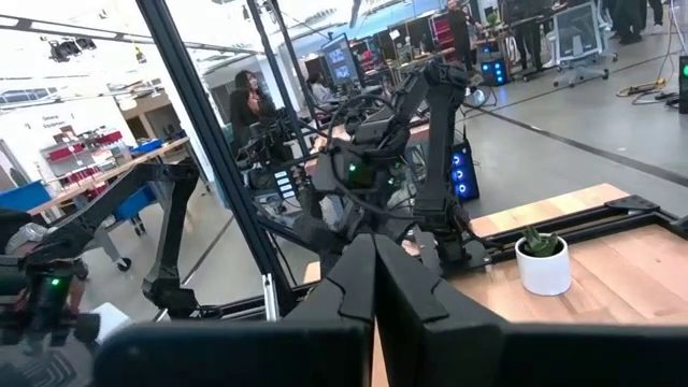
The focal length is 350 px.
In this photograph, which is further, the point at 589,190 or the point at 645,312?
the point at 589,190

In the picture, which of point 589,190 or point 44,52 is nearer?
point 589,190

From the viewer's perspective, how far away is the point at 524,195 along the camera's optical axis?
2.499 meters

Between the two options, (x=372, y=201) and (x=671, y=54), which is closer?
(x=372, y=201)

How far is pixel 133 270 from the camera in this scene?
3.514 metres

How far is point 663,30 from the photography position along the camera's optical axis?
14.035ft

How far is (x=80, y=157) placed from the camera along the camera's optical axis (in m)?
4.200

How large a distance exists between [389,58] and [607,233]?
14.290 feet

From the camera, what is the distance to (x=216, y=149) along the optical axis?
2.047 feet

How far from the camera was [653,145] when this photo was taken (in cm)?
252.6

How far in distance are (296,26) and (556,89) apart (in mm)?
3504

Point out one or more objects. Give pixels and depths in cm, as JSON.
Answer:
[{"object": "white plant pot", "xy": [540, 261], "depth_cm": 53.7}]

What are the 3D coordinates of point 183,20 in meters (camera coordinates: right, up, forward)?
(-1.894, 2.023, 4.110)

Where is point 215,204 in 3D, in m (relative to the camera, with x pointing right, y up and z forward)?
(-1.859, -0.198, 5.088)

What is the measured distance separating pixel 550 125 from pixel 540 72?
2.057 metres

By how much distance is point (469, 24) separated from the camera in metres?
4.797

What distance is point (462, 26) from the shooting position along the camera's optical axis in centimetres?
475.3

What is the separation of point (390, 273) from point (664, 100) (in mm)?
4326
